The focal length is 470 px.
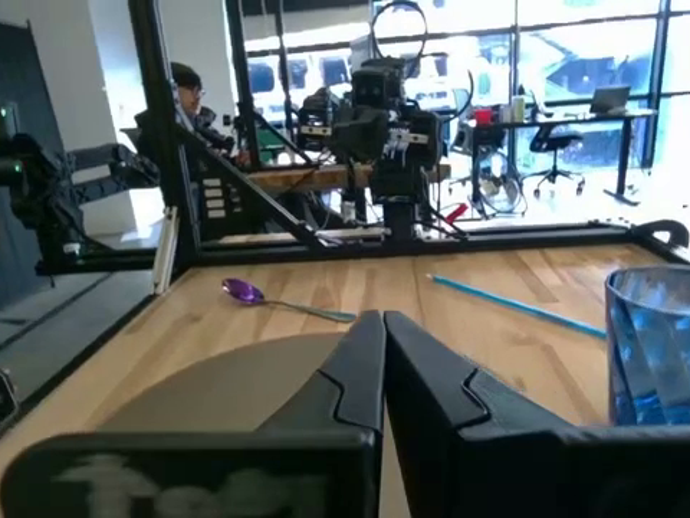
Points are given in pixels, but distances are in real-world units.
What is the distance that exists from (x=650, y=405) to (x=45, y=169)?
2.832ft

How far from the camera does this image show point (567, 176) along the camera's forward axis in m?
4.122

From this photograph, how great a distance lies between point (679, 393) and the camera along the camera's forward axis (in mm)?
285

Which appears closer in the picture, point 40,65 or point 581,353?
point 581,353

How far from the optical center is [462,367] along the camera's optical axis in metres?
0.076

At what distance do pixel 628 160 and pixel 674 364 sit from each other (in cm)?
452.0

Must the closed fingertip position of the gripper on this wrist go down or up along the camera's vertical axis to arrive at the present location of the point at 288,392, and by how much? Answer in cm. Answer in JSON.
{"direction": "down", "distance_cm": 10.4}

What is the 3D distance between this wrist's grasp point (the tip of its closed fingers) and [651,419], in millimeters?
282

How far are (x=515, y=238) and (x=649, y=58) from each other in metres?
4.416

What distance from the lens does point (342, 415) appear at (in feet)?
0.202

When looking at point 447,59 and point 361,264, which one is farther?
point 447,59

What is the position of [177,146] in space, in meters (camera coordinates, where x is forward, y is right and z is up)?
(0.727, -0.261, 0.176)

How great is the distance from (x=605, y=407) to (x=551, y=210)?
11.470 feet

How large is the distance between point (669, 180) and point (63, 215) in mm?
4705

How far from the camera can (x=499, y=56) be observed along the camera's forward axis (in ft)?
13.411

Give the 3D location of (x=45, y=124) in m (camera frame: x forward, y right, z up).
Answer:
(3.348, -2.164, 0.971)

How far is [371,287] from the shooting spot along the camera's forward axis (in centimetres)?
65.1

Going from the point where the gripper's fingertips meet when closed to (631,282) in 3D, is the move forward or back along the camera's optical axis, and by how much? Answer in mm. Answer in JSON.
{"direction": "forward", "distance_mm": 225}

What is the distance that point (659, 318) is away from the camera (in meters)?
0.283

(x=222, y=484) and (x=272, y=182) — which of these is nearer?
(x=222, y=484)

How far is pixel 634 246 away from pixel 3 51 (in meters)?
3.793

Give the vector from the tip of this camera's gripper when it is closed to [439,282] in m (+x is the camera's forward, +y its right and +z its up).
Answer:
(0.533, 0.118, -0.015)

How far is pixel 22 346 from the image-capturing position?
2.505 metres

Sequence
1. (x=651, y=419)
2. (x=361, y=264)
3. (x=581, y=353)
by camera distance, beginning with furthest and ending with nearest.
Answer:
1. (x=361, y=264)
2. (x=581, y=353)
3. (x=651, y=419)

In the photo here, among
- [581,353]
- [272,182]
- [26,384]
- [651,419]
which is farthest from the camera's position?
[272,182]

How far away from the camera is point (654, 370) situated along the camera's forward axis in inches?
11.51

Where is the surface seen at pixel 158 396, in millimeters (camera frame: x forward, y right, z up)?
(439, -174, -129)
